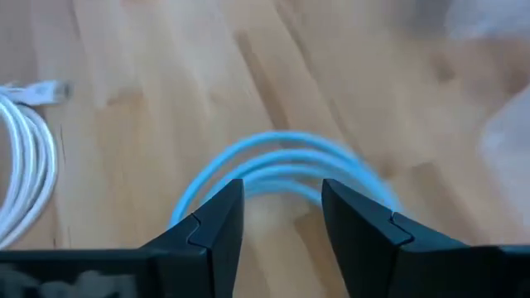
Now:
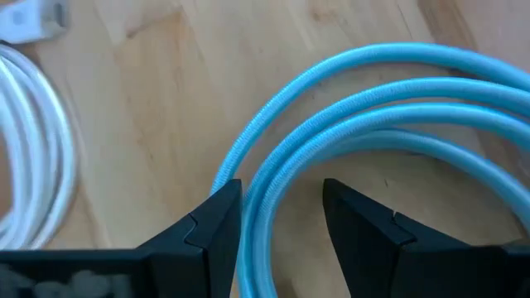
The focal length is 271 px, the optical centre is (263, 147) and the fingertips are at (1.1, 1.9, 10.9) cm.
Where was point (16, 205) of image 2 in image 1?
[5, 206]
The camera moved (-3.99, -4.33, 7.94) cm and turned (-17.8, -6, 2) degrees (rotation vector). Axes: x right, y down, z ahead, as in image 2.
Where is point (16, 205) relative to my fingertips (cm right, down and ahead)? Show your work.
In image 1: (5, 206)
Lens distortion: small
Without the rotation = (5, 206) rotated by (17.8, 6, -2) degrees = (60, 127)
Disparity in y = 127 - 205 = -78 px
Pixels from centre = 127 - 147 = -20 px
Depth = (focal length * move down - pixels from centre * move ahead) / disparity = (271 * (-4.33) - (-20) * 7.94) / (-78) = (-1173.43 - (-158.8)) / (-78) = -1014.63 / (-78) = 13.0 cm
Right of the camera = (x - centre x) * depth / focal length = (16 - 263) * 13.0 / 271 = -11.8 cm
Down from the camera = (y - centre y) * depth / focal length = (205 - 147) * 13.0 / 271 = 2.8 cm
Offset = (right, down, depth) - fingertips = (-11.8, 2.8, 13.0) - (1.1, 1.9, 10.9) = (-12.9, 0.9, 2.1) cm
Between the fingers? no
